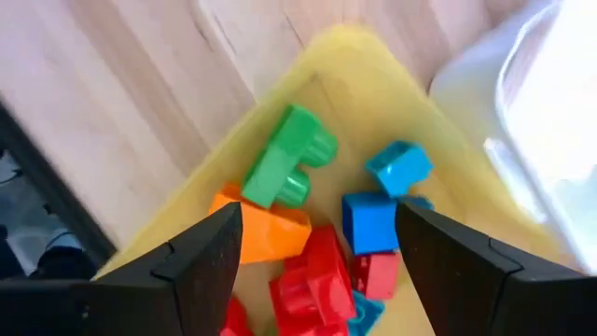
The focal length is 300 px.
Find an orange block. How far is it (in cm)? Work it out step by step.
Position in the image: (266, 229)
Opposite edges: (242, 264), (264, 209)
Apparent size = √((264 - 242)² + (264 - 209)²) = 59 px
Real size ≈ 3.9 cm
Distance = focal length · real size / apparent size = 300 · 3.9 / 59 = 19.8 cm
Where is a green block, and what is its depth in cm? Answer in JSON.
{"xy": [290, 160], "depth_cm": 18.1}
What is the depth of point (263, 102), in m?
0.205
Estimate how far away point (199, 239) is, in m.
0.075
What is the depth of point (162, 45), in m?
0.194
